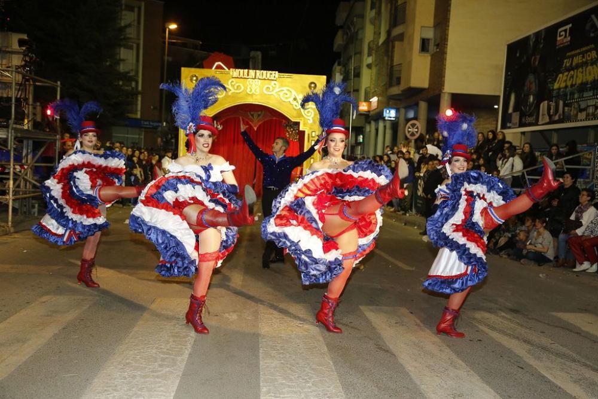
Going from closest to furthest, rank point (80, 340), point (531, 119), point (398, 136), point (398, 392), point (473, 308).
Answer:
point (398, 392) < point (80, 340) < point (473, 308) < point (531, 119) < point (398, 136)

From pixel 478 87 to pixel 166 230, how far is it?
21.1m

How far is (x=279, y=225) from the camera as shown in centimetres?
511

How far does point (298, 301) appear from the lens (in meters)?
6.47

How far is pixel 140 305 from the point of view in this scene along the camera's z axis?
5.93 metres

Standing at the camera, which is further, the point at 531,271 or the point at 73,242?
the point at 531,271

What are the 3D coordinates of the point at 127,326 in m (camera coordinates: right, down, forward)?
(-1.55, 1.15, 5.11)

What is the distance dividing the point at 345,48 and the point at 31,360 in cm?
5686

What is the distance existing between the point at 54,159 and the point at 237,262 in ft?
25.9

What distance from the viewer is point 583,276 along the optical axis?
31.1ft

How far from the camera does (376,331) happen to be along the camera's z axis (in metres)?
5.41

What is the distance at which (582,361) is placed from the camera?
480 centimetres

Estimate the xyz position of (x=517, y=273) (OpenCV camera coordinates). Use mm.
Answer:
(3658, 1231, 9445)

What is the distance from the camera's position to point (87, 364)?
4121mm

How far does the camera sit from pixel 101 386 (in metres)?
3.71

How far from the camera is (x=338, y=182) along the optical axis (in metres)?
5.18

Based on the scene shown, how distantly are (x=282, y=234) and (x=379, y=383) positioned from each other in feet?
5.32

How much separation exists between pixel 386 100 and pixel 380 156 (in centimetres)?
1496

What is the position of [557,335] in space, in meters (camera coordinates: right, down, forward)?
(2.57, 1.35, 5.61)

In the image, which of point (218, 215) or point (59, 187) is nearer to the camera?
point (218, 215)

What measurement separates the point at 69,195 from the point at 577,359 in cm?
559

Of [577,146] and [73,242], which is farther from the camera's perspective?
[577,146]

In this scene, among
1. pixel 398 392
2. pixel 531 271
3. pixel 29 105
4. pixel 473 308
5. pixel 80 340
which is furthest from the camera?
pixel 29 105
